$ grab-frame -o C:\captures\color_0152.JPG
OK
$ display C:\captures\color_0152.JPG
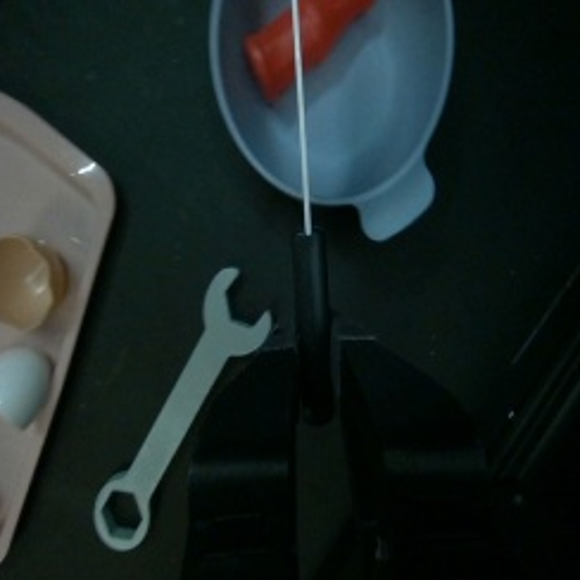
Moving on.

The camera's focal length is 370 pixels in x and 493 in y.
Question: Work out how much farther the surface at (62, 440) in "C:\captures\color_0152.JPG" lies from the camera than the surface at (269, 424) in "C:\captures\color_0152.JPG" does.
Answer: 14.4 centimeters

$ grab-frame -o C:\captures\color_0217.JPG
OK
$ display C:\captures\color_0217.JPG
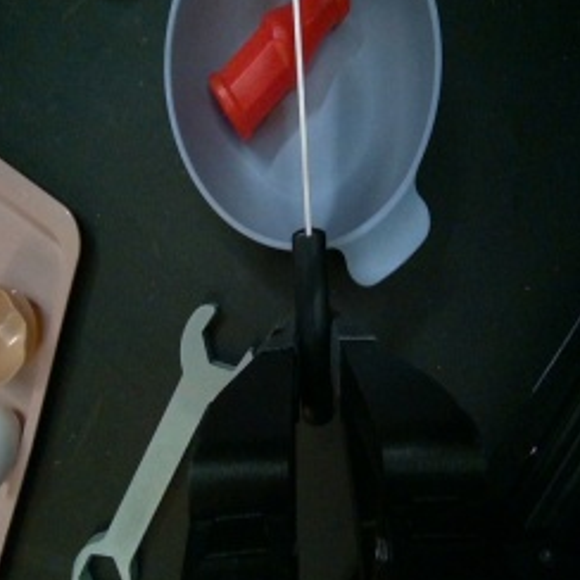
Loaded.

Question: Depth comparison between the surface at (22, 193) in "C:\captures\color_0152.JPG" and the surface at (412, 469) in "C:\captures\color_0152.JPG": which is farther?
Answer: the surface at (22, 193) in "C:\captures\color_0152.JPG"

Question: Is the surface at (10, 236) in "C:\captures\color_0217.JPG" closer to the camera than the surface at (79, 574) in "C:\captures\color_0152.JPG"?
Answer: yes

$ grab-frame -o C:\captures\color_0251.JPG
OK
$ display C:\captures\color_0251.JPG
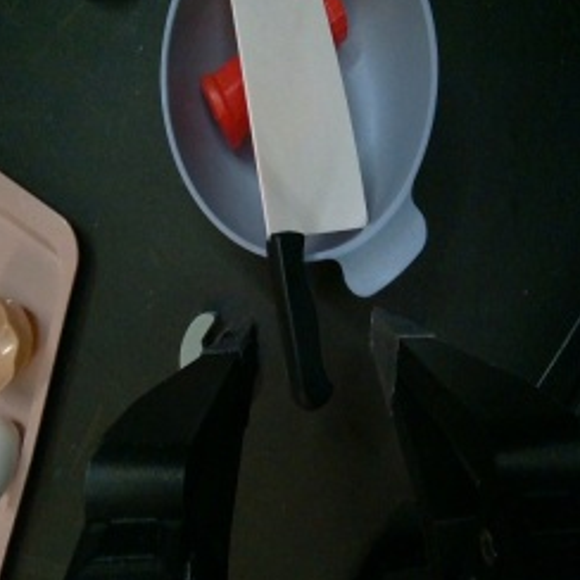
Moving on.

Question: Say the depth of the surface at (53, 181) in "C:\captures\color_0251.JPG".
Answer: 19.6 centimeters

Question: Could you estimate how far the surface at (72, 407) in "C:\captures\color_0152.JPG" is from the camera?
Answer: 22.3 centimeters

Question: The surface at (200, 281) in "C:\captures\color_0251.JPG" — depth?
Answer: 19.5 centimeters

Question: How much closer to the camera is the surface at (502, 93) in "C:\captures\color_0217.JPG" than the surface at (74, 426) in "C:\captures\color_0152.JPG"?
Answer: 4.4 centimeters

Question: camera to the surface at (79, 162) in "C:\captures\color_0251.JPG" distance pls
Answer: 19.5 centimeters

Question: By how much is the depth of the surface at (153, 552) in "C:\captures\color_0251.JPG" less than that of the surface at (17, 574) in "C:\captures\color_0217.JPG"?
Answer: 14.1 centimeters

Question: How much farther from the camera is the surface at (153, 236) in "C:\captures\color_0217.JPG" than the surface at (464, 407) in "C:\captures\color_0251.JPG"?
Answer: 11.5 centimeters

